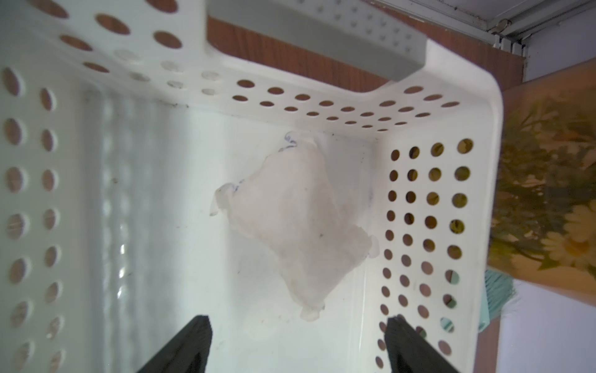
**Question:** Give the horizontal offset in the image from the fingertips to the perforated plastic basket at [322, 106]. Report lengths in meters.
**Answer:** right: 0.014 meters

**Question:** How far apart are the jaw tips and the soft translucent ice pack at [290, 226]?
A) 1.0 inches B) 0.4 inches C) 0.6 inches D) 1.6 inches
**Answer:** D) 1.6 inches

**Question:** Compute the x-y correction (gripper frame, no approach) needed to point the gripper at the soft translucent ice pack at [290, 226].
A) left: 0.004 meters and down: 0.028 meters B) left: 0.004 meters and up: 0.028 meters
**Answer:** B) left: 0.004 meters and up: 0.028 meters

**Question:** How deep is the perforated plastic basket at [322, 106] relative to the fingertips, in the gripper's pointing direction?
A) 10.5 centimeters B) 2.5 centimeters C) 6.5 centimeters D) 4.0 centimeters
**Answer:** C) 6.5 centimeters

